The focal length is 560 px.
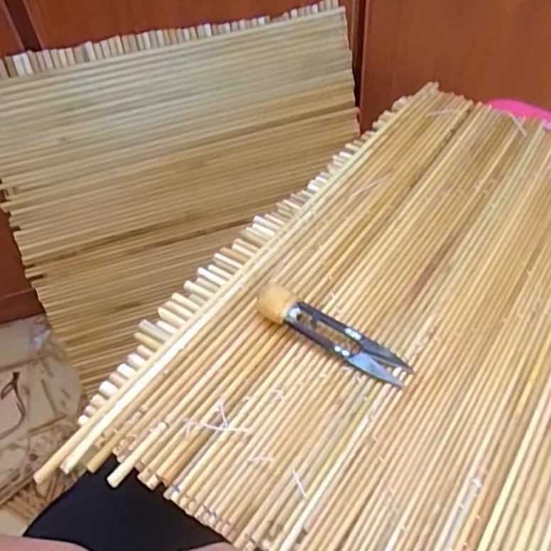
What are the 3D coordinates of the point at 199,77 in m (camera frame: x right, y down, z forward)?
(-0.090, -0.234, 0.658)

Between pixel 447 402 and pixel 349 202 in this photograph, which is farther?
pixel 349 202

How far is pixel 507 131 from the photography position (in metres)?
0.489

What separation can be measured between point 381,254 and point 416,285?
3.5 cm

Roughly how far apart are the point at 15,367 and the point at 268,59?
1.996 feet

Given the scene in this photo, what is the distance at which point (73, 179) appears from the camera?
0.666m

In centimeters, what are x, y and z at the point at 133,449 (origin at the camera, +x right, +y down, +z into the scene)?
(-7.6, 9.3, 29.8)

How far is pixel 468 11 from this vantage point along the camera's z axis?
0.755 metres

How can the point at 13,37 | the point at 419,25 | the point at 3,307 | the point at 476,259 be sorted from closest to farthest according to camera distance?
the point at 476,259
the point at 13,37
the point at 419,25
the point at 3,307

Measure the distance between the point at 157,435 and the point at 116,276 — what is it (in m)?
0.457

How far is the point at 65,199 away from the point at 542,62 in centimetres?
71.8

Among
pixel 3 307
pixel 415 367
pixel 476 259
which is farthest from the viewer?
pixel 3 307

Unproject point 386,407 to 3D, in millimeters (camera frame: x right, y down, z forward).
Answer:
(63, 74, 313)

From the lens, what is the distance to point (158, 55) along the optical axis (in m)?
0.633

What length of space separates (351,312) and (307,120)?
0.415 meters

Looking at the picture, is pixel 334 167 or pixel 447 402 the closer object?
pixel 447 402

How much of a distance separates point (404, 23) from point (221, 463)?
66.9 cm

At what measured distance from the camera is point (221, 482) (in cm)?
28.4

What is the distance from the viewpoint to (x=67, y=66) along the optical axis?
0.610 meters

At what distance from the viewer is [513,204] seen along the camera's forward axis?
0.427 metres

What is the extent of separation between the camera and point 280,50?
0.673 meters

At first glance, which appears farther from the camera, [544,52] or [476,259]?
[544,52]

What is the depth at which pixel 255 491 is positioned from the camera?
28.0cm
